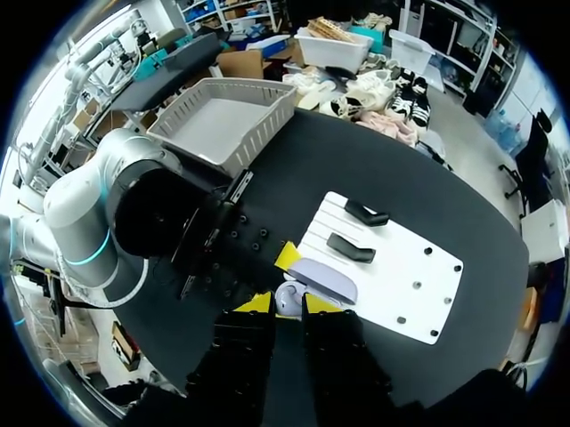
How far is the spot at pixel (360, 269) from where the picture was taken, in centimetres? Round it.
26 cm
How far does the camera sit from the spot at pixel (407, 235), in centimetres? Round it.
27 cm
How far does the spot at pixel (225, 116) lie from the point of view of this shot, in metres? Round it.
0.42 m
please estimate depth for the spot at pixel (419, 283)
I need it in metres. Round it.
0.23 m
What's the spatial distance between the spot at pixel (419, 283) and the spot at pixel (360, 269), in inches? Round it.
4 in
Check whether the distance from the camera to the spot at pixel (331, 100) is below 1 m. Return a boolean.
true
